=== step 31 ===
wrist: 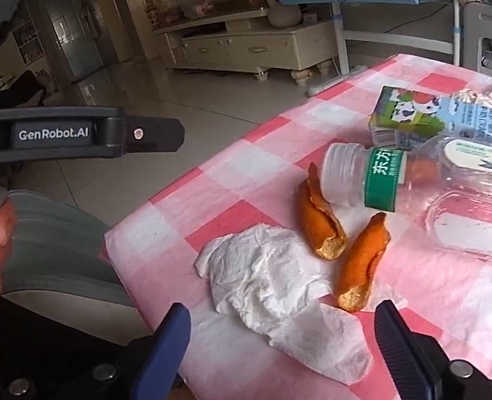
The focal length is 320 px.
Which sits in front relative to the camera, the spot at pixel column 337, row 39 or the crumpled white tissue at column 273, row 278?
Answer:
That would be the crumpled white tissue at column 273, row 278.
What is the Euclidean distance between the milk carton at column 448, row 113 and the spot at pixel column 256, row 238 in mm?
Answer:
About 158 mm, straight-line.
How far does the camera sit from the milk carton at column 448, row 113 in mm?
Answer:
Looks like 181 mm.
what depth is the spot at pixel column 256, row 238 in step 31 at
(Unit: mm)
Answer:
Somewhere near 196 mm.
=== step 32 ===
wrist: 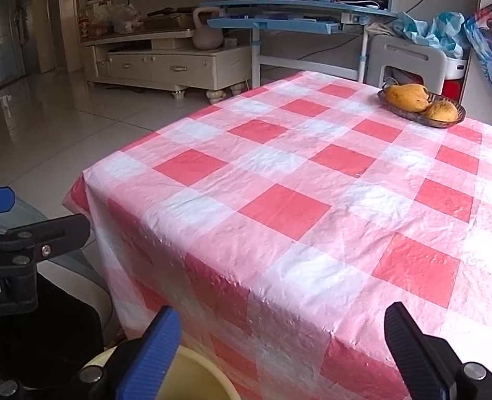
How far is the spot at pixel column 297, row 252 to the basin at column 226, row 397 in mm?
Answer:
The distance is about 205 mm.
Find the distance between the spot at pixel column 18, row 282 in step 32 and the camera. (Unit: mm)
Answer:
I'd estimate 85 mm.
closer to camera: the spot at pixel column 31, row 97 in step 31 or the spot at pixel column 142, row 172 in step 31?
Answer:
The closer one is the spot at pixel column 142, row 172 in step 31.
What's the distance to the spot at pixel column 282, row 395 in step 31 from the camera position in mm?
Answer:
That's 125 mm.
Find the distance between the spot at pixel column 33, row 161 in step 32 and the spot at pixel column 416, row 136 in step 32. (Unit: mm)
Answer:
1698 mm
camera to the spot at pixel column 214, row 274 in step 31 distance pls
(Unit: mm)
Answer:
Roughly 186 mm.
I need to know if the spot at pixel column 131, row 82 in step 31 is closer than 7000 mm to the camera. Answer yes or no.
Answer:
yes
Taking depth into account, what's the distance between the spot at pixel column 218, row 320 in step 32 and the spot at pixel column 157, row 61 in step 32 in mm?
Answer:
1880 mm
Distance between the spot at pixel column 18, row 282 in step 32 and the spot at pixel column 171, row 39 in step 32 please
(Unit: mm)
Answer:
That's roughly 1907 mm.
